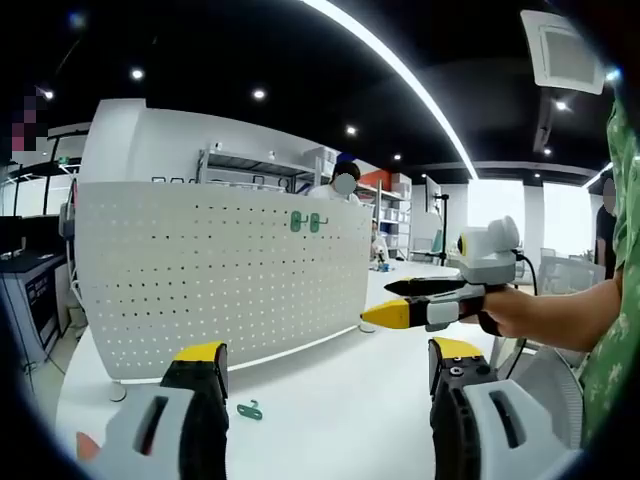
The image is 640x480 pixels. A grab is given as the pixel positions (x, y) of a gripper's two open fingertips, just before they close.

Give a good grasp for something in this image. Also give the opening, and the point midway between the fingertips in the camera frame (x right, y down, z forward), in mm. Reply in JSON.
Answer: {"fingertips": [[233, 409], [268, 418]], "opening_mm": 61, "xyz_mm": [-121, 275, 245]}

